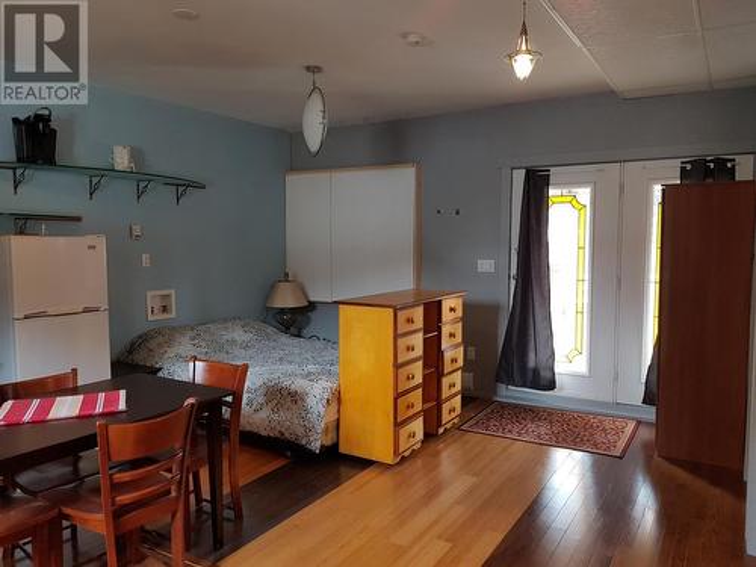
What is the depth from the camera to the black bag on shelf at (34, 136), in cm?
369.1
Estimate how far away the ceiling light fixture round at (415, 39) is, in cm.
327.3
